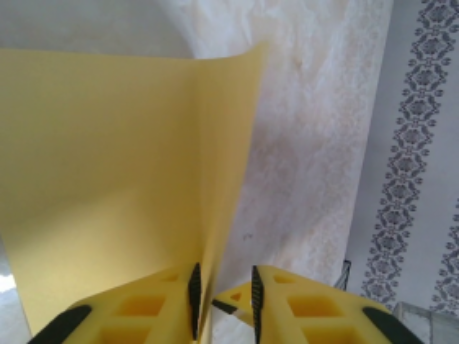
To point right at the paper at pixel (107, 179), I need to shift five centimetres to the left and two centimetres up.
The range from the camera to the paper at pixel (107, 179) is twelve centimetres.
